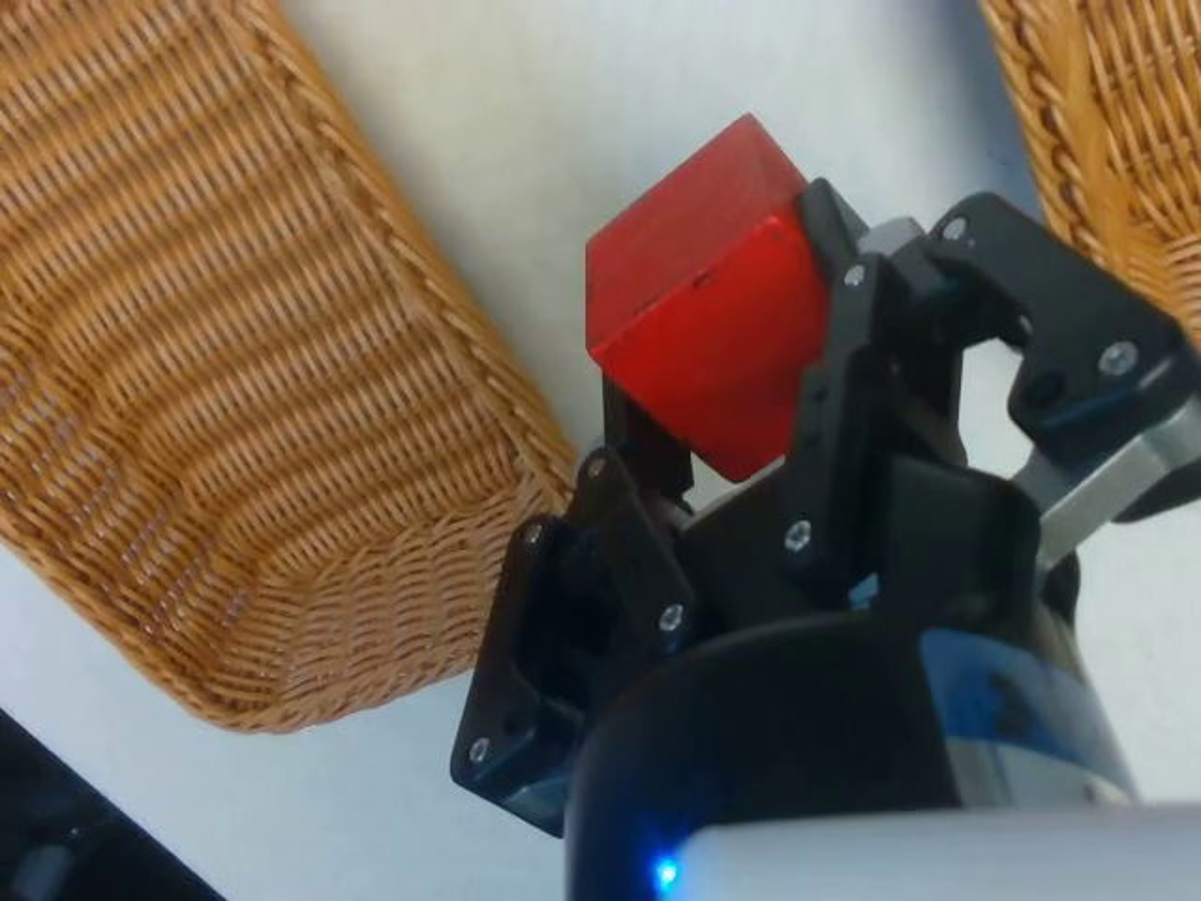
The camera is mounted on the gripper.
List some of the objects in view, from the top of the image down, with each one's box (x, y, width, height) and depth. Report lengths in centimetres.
- brown wicker basket: [0, 0, 572, 730], 43.7 cm
- brown wicker basket: [983, 0, 218, 336], 34.6 cm

